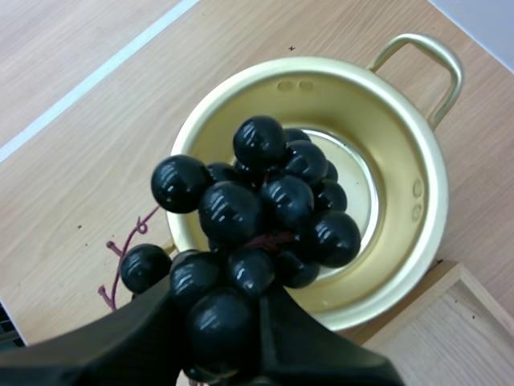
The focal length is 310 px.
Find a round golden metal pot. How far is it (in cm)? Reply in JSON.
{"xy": [377, 138], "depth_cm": 21.4}
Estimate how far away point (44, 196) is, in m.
0.275
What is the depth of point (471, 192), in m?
0.241
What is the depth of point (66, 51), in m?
0.299
